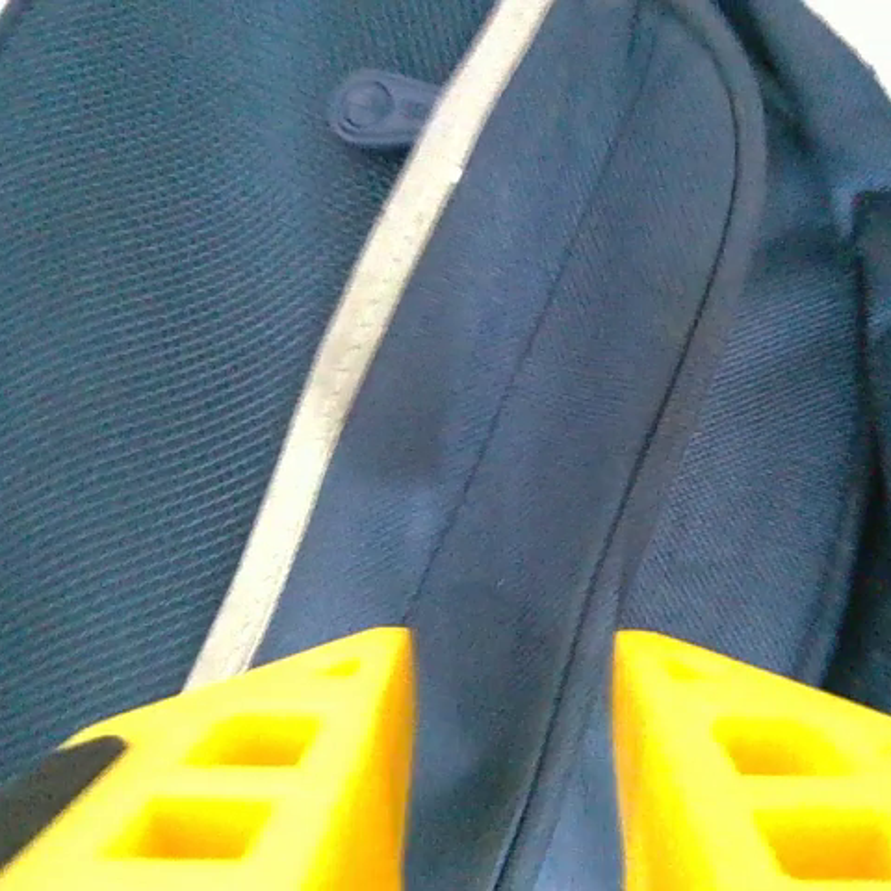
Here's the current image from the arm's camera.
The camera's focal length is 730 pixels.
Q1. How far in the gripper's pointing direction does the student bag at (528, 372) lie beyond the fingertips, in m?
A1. Approx. 0.061 m.

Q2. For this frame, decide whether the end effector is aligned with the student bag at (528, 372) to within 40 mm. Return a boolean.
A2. True

